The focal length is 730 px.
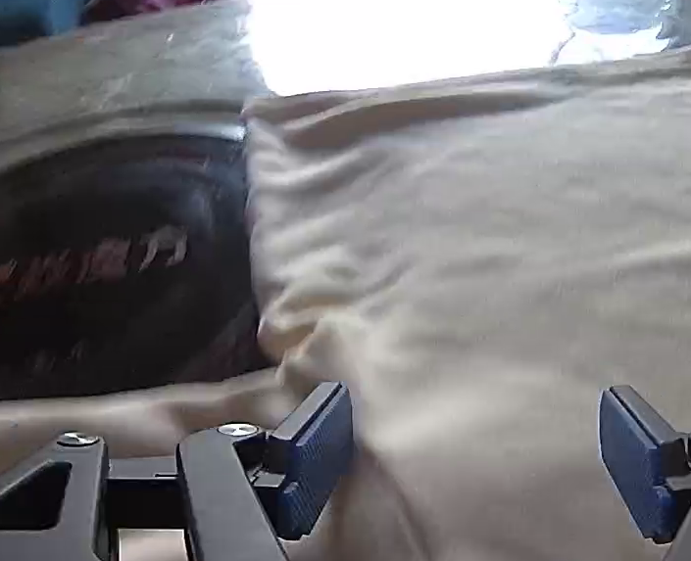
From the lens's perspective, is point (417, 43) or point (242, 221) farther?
point (417, 43)

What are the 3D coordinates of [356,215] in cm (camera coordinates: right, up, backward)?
(0.4, 2.4, -26.8)

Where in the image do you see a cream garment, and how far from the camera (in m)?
[571,241], 0.235 m

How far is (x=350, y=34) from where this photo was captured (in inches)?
17.07

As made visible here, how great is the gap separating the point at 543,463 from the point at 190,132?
257mm

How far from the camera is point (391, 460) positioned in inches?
6.45

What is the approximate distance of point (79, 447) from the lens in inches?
3.83

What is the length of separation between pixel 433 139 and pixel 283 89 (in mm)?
110

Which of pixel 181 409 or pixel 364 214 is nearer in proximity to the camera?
pixel 181 409

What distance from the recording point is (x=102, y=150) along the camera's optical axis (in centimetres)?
35.2

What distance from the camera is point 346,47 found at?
41.8 cm

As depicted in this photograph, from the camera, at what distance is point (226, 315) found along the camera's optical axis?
242mm

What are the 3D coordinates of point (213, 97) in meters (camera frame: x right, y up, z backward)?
(-0.074, 0.097, -0.385)

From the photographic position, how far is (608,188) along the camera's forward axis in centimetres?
25.7

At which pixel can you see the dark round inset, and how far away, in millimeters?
(52, 280), 270 millimeters

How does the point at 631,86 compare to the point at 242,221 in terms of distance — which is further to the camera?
the point at 631,86

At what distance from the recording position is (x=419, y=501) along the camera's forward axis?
0.155 meters

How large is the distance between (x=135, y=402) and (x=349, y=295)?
75 mm

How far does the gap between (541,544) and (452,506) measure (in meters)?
0.021
